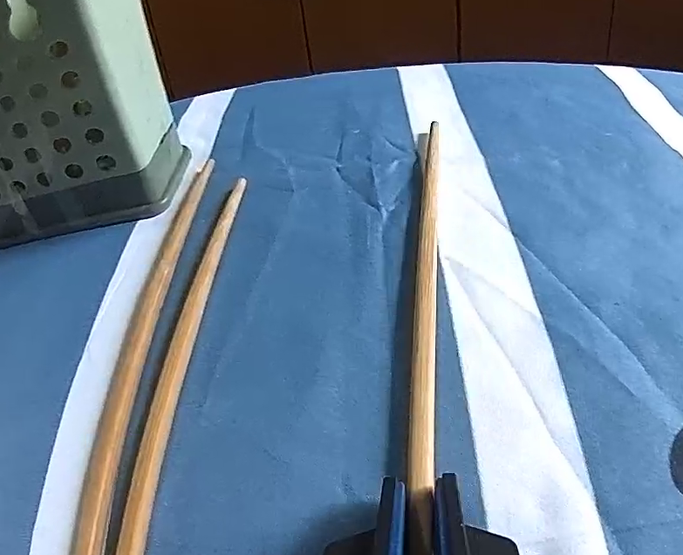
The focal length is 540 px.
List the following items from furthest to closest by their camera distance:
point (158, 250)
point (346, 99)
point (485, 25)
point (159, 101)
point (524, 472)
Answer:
point (485, 25)
point (346, 99)
point (159, 101)
point (158, 250)
point (524, 472)

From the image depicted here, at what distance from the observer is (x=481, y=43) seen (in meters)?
1.276

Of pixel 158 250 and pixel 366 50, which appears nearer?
pixel 158 250

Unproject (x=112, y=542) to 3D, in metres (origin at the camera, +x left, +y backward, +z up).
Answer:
(0.066, -0.126, -0.069)

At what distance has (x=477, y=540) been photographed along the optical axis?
88mm

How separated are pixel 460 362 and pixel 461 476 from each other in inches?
1.45

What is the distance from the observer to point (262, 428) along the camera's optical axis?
0.480 ft

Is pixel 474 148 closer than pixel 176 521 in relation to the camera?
No

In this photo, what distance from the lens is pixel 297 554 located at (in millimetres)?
118

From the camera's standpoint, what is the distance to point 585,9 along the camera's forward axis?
117.8cm

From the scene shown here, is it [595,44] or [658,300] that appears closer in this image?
[658,300]

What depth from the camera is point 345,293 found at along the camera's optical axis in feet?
0.592

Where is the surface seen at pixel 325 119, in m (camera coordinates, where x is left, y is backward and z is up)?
(0.010, -0.279, 0.084)

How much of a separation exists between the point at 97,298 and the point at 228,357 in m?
0.074

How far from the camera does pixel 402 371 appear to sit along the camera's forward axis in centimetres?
15.4

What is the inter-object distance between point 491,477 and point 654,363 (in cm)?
6.4

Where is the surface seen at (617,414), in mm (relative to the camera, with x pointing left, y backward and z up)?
(-76, -131, -37)

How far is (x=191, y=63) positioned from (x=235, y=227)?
1261mm

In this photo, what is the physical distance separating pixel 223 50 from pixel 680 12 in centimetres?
121.2

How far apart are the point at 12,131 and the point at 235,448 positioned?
17.7 cm

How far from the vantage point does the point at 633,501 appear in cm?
11.2

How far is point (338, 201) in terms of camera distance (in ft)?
0.725

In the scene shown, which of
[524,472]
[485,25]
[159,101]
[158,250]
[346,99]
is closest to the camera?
[524,472]
